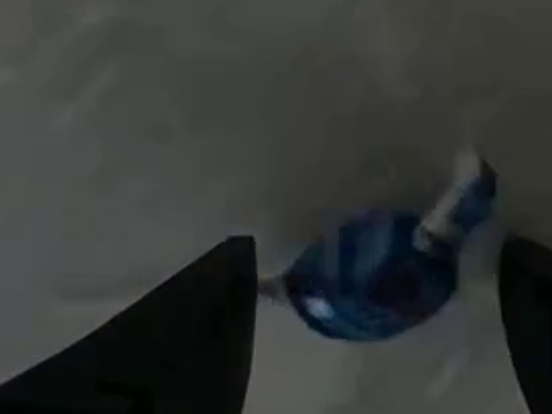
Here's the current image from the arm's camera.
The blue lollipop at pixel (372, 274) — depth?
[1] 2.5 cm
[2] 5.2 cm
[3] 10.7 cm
3
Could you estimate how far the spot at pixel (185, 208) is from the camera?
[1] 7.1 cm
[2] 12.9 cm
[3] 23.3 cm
2
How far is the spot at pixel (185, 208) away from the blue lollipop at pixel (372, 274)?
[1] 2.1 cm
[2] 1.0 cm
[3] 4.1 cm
3
